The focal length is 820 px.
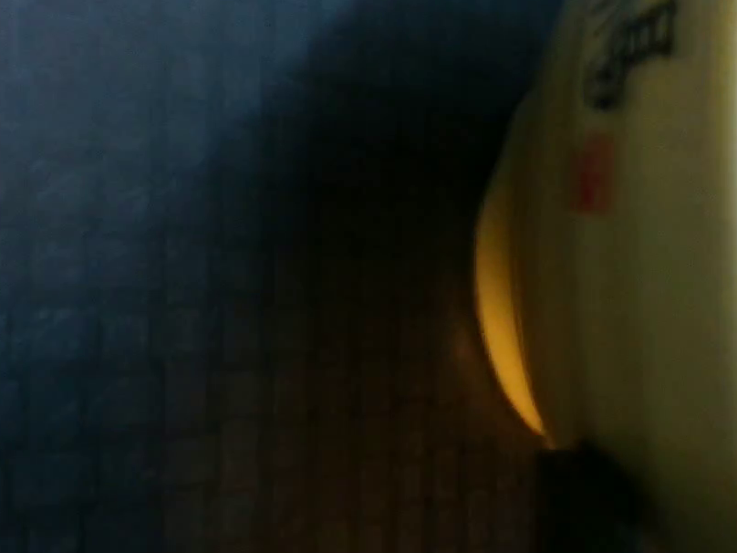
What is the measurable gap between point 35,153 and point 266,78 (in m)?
0.04

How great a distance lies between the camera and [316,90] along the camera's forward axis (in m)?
0.15

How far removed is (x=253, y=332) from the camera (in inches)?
5.61

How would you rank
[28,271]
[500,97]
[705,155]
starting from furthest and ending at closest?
[500,97] → [28,271] → [705,155]

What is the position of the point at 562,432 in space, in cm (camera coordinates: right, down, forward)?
(2.7, 2.2, 11.4)

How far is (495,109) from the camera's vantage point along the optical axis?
18.7 cm

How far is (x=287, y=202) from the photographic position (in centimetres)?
14.8

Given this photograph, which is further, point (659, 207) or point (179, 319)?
point (179, 319)

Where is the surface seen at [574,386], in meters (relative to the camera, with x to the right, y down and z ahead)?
(0.027, 0.014, 0.107)

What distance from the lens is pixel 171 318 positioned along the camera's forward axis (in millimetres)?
132

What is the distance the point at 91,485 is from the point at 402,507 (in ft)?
0.22

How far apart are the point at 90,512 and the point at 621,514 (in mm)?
75

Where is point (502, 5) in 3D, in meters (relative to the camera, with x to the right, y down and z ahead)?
(0.030, -0.061, 0.190)

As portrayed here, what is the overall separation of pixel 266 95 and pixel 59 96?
0.04 metres

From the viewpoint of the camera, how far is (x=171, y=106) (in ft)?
0.44

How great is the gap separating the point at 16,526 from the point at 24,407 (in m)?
0.02

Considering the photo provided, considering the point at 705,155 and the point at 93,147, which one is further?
the point at 93,147

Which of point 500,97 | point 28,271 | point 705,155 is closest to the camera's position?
point 705,155

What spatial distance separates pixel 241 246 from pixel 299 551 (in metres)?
0.06

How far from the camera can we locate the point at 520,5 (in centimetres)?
19.3

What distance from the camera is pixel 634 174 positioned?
0.293 ft

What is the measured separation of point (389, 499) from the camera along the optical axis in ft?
0.53

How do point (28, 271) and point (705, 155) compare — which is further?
point (28, 271)
